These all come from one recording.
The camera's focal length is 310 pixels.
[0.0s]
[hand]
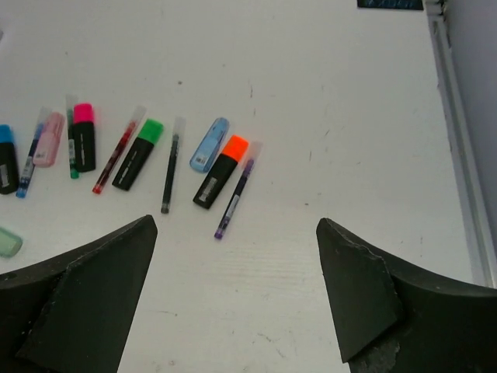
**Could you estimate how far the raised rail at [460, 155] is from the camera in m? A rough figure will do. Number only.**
0.41

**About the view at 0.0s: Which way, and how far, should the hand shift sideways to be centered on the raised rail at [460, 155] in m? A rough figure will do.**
right: 0.29

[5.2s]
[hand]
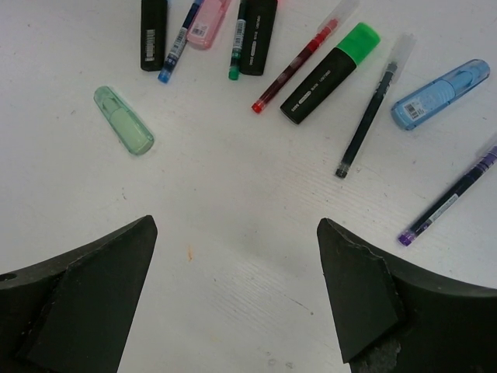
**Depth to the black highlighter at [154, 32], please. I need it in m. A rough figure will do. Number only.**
0.30

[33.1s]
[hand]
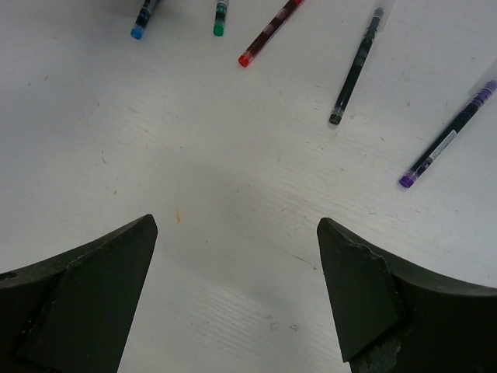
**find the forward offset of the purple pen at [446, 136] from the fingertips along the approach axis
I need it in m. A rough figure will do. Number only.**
0.10

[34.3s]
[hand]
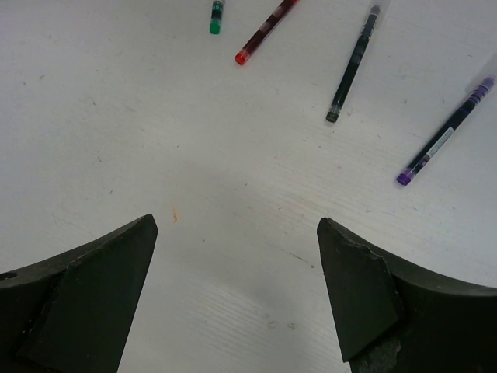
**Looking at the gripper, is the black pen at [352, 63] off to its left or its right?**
right

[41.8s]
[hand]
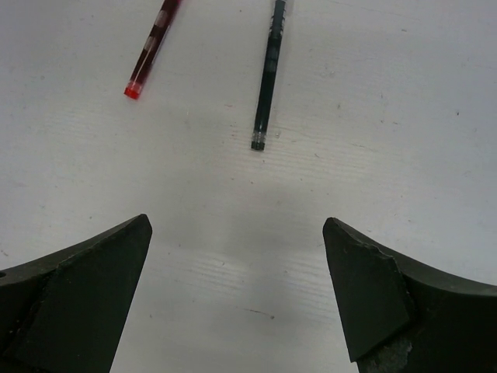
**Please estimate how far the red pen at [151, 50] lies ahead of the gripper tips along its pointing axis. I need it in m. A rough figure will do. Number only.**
0.13

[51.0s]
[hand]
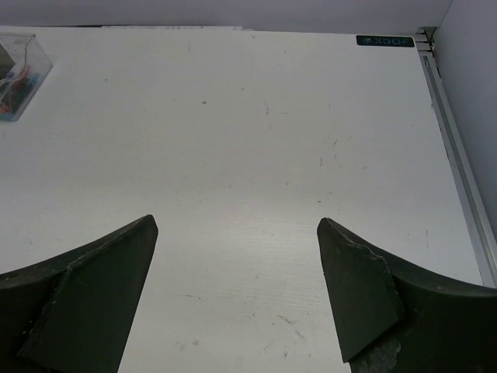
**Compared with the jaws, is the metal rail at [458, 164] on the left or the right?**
right

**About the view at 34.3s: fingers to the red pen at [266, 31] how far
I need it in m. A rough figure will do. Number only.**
0.20

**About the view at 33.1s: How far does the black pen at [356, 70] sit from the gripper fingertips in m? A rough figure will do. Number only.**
0.19

